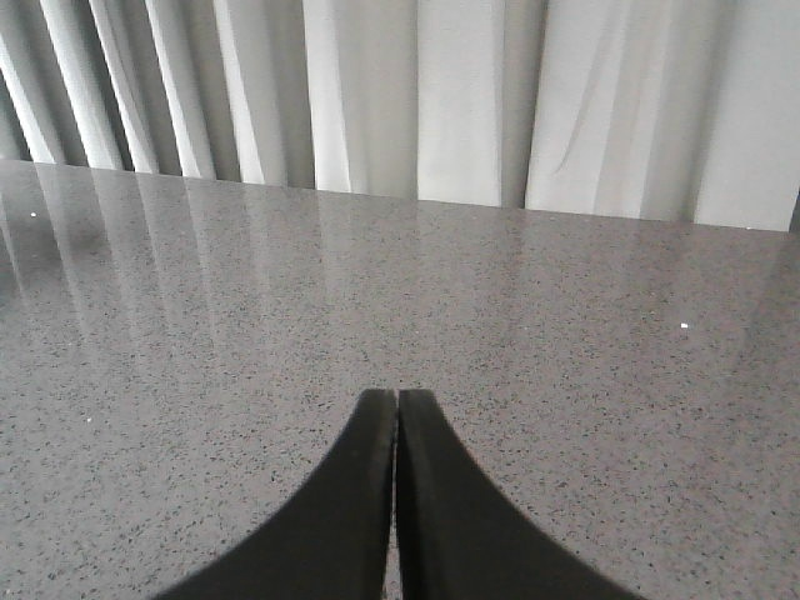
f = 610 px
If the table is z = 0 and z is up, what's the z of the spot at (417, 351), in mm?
0
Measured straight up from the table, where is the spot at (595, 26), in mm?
204
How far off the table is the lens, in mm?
305
